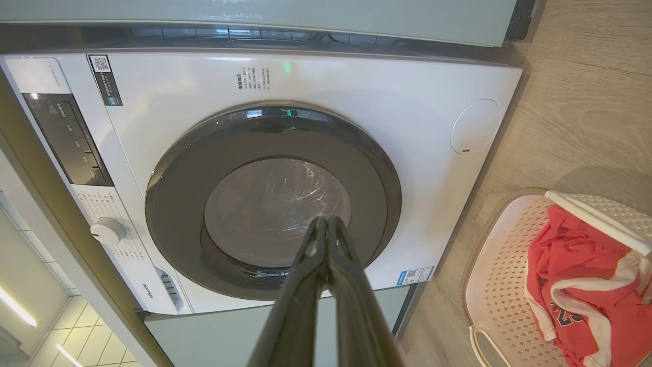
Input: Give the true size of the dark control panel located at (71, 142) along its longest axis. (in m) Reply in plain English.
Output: In real life, the dark control panel located at (71, 142) is about 0.159 meters long.
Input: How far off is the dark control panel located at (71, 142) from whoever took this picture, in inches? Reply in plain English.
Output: From the viewpoint of this photo, the dark control panel located at (71, 142) is 15.6 inches away.
